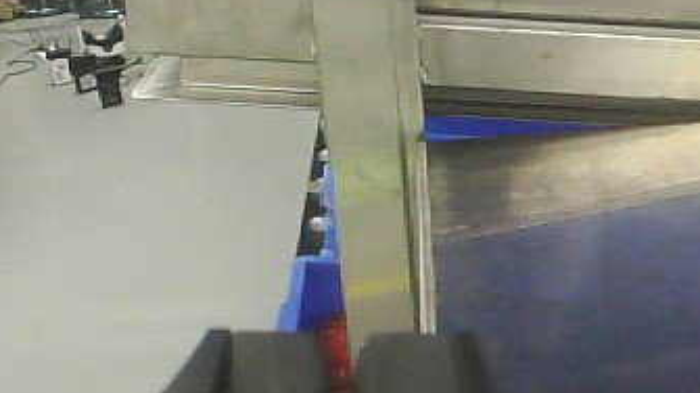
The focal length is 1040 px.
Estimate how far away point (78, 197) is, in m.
2.52
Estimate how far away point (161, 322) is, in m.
1.97
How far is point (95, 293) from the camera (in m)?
2.08
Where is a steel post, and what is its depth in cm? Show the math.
Position in the image: (362, 24)
Opposite edges: (316, 32), (416, 21)
Size in pixels = sqrt((416 - 316)**2 + (32 - 21)**2) = 101 px
True size ~ 6.0 cm
Depth = focal length * true size / size in pixels = 1040 * 6.0 / 101 = 61.8 cm
